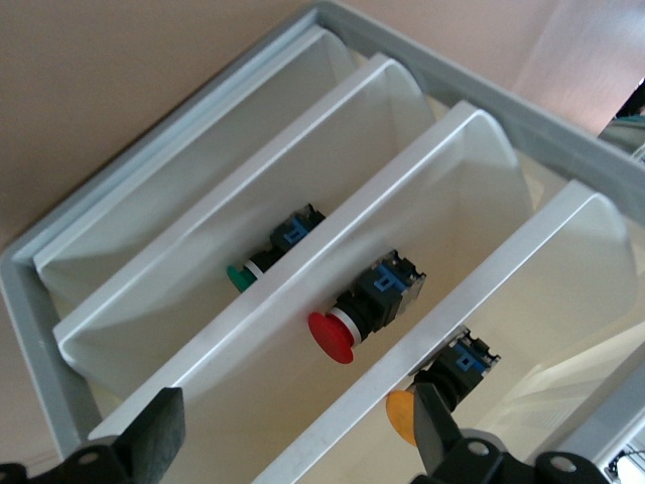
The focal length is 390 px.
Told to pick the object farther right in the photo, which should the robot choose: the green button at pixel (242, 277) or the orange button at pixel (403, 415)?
the orange button
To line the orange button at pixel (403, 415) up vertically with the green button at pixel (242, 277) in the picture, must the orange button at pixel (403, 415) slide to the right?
no
